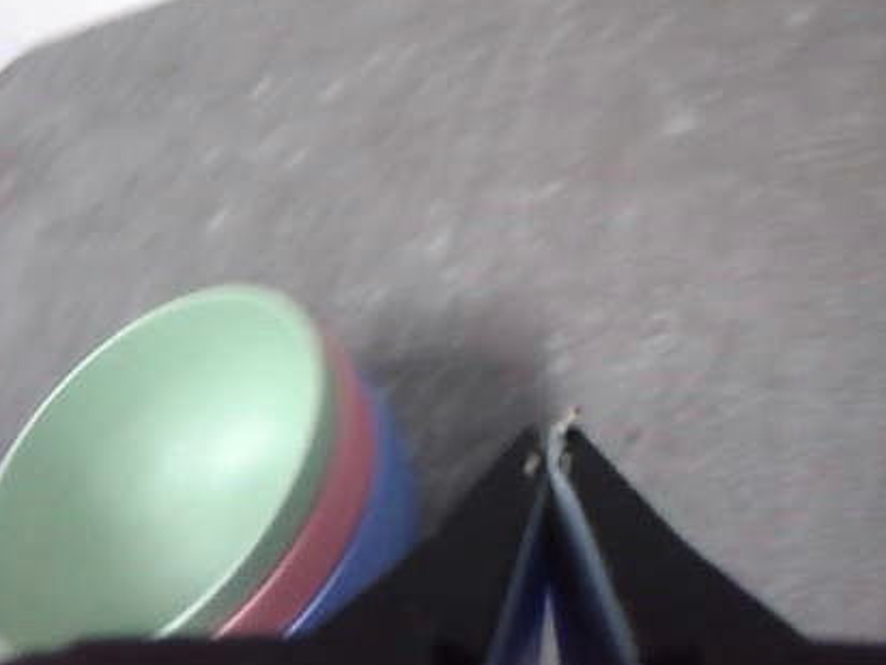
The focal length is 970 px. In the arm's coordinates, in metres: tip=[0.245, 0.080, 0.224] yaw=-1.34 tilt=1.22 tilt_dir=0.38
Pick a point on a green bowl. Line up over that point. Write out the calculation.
Green bowl: at (149, 498)
Where the gripper would land: below the picture
Error right in the picture ≈ -0.237 m
Error up in the picture ≈ 0.142 m
Picture right, in the arm's axes = (cos(yaw), sin(yaw)) = (cos(-1.34), sin(-1.34)) = (0.229, -0.973)
Picture up, in the arm's axes = (-sin(yaw), cos(yaw)) = (0.973, 0.229)
Move = error right × picture right + error up × picture up = -0.237 × (0.229, -0.973) + 0.142 × (0.973, 0.229) = (0.084, 0.263) m
Target = tip + move = (0.245, 0.080) + (0.084, 0.263) = (0.329, 0.343) m
Distance to move = √(0.084² + 0.263²) = 0.276 m
Lined up before the move (within 0.02 m)? 0.276 ≥ 0.02, so no
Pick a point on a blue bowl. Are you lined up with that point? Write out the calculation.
Blue bowl: at (388, 530)
Where the gripper would land: below the picture
Error right in the picture ≈ -0.122 m
Error up in the picture ≈ 0.102 m
Picture right, in the arm's axes = (cos(yaw), sin(yaw)) = (cos(-1.34), sin(-1.34)) = (0.229, -0.973)
Picture up, in the arm's axes = (-sin(yaw), cos(yaw)) = (0.973, 0.229)
Move = error right × picture right + error up × picture up = -0.122 × (0.229, -0.973) + 0.102 × (0.973, 0.229) = (0.071, 0.142) m
Target = tip + move = (0.245, 0.080) + (0.071, 0.142) = (0.316, 0.222) m
Distance to move = √(0.071² + 0.142²) = 0.159 m
Lined up (within 0.02 m)? 0.159 ≥ 0.02, so no
